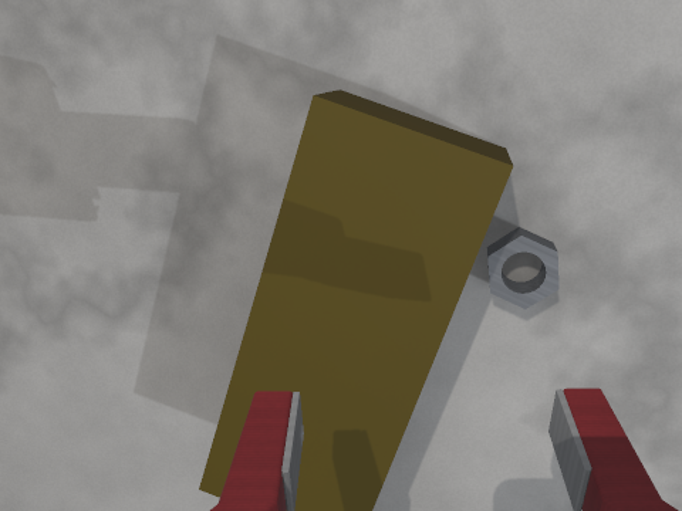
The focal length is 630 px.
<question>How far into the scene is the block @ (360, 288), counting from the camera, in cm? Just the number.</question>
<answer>16.4</answer>
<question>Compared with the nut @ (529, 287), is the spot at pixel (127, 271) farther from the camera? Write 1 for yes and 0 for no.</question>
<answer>1</answer>
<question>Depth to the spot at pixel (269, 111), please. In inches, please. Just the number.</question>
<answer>7.5</answer>
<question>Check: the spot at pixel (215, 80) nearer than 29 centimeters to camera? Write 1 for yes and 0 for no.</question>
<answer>1</answer>
